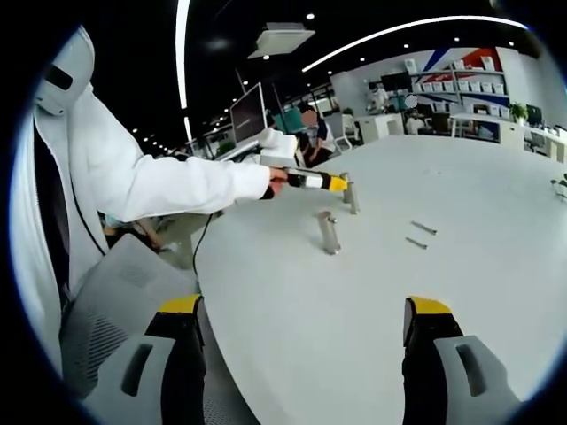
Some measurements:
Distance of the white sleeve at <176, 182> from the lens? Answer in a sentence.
It's 9.4 in away.
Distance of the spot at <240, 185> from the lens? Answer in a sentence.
It's 12.1 in away.
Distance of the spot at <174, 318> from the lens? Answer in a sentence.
It's 2.8 in away.
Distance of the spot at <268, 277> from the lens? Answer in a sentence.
It's 10.8 in away.
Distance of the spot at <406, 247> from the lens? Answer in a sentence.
It's 9.2 in away.
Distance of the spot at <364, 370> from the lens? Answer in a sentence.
It's 4.7 in away.
